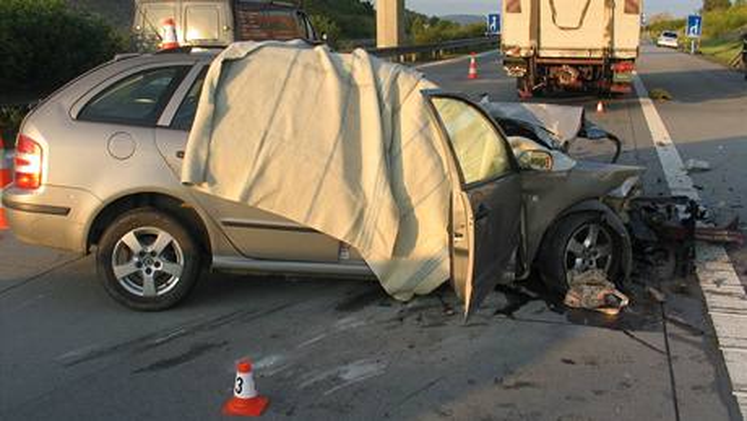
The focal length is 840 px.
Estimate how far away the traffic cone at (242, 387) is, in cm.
395.1
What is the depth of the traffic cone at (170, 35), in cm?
1012.1
